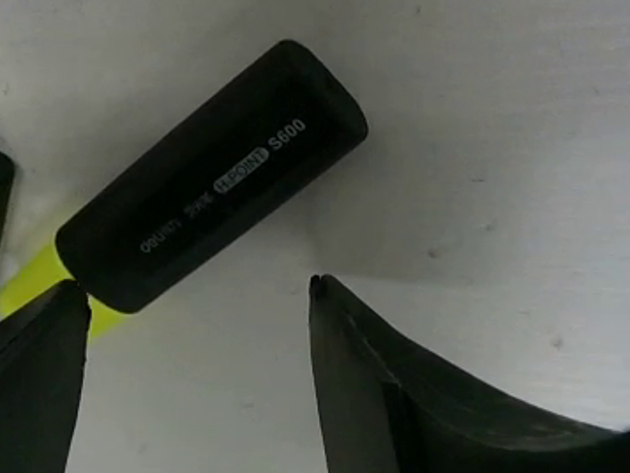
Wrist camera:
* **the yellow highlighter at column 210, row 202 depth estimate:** 13.8 cm
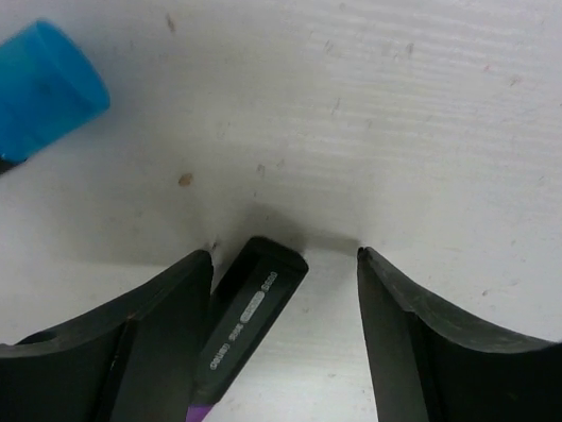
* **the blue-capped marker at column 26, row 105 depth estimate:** 10.9 cm
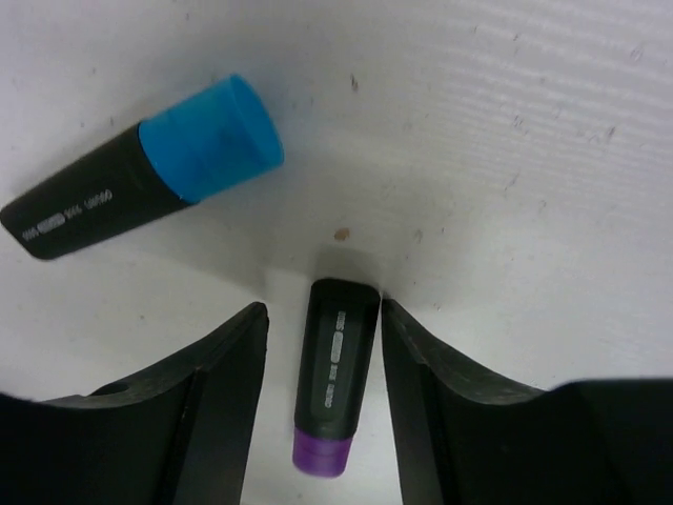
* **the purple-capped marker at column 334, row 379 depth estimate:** 15.0 cm
